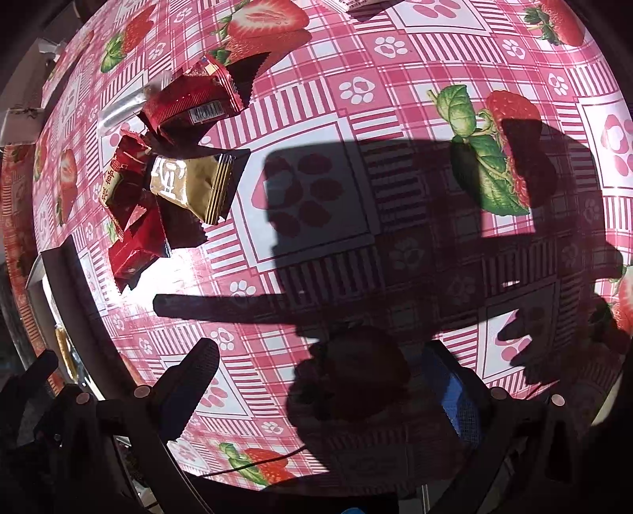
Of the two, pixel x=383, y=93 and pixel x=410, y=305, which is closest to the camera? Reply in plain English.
The nearer one is pixel x=383, y=93.
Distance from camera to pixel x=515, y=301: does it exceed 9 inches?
no
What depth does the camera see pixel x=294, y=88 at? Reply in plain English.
I'd say 3.9 inches.
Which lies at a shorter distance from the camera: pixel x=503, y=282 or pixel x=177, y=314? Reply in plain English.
Pixel x=503, y=282 sits closer.
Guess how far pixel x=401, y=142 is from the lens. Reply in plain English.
Estimated at 4.0 inches.
